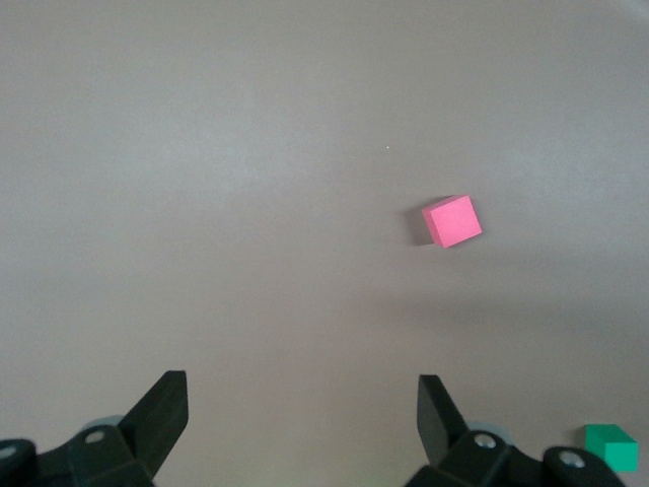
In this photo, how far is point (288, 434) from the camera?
69.0 centimetres

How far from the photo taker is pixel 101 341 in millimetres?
680

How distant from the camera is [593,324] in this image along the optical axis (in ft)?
2.103

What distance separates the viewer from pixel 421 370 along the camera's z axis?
2.178 ft

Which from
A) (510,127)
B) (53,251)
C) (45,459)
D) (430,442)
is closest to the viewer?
(45,459)

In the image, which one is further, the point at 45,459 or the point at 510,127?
the point at 510,127

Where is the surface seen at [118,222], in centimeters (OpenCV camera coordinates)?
(-34.9, -4.2, 65.0)

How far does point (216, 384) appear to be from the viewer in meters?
0.682

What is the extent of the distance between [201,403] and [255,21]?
2.089 feet

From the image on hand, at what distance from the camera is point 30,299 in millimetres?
675

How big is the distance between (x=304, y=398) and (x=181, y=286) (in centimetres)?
28.5

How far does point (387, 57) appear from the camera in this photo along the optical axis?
59.7 cm

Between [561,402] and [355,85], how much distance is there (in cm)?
62.5

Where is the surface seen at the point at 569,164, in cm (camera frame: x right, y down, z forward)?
(37.7, -12.9, 60.8)

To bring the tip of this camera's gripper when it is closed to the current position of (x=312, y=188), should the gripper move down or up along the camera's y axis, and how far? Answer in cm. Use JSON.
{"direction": "up", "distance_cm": 15.7}

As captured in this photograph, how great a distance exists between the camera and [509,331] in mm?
648

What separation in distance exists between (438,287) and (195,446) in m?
0.515

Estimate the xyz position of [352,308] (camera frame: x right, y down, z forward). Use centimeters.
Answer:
(4.1, 10.1, 65.4)

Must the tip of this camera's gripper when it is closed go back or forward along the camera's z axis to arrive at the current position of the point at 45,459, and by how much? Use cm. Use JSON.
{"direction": "back", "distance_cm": 6.2}

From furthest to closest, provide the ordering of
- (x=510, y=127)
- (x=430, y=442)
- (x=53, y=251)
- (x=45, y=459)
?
(x=53, y=251) → (x=510, y=127) → (x=430, y=442) → (x=45, y=459)

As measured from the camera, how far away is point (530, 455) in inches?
26.63

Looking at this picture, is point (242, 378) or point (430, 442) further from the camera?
point (242, 378)

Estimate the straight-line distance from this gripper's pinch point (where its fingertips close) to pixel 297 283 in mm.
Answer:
489

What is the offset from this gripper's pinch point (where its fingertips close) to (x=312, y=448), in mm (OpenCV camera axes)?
(-16, 294, 528)

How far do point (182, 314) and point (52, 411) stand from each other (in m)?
0.311

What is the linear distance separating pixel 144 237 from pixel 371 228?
0.377 m
